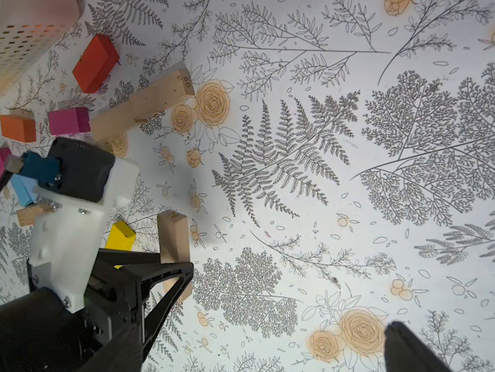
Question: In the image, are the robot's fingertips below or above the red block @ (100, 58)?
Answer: below

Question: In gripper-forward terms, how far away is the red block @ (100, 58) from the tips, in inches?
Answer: ~11.2 in

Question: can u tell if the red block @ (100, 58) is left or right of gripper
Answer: left

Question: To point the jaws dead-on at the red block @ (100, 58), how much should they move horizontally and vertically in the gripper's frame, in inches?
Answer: 7.1 in left, 1.7 in up

